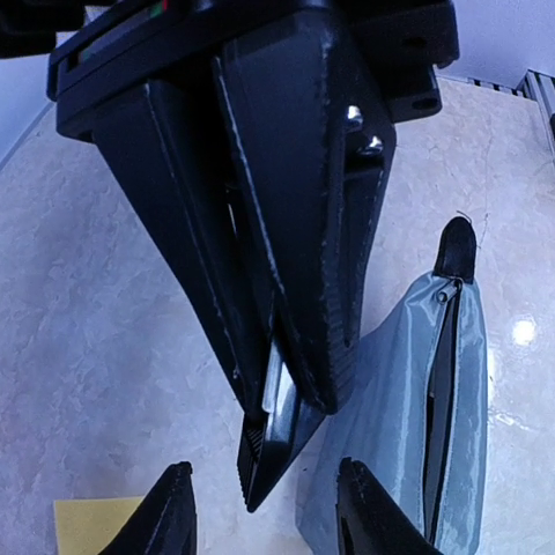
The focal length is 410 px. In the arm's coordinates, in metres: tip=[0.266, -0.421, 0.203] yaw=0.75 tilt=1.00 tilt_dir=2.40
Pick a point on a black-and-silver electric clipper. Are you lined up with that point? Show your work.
Black-and-silver electric clipper: pixel (276, 435)
Going straight down, the gripper lands at: (265, 480)
Error right in the image ≈ 0.005 m
Error up in the image ≈ 0.009 m
Image right, in the arm's axes = (cos(yaw), sin(yaw)) = (cos(0.75), sin(0.75)) = (0.732, 0.682)
Image up, in the arm's axes = (-sin(yaw), cos(yaw)) = (-0.682, 0.732)
Move = error right × image right + error up × image up = 0.005 × (0.732, 0.682) + 0.009 × (-0.682, 0.732) = (-0.002, 0.010) m
Target = tip + move = (0.266, -0.421) + (-0.002, 0.010) = (0.264, -0.411) m
Length of the move = √((-0.002)² + 0.010²) = 0.010 m
Lined up (within 0.02 m)? 0.010 < 0.02, so yes
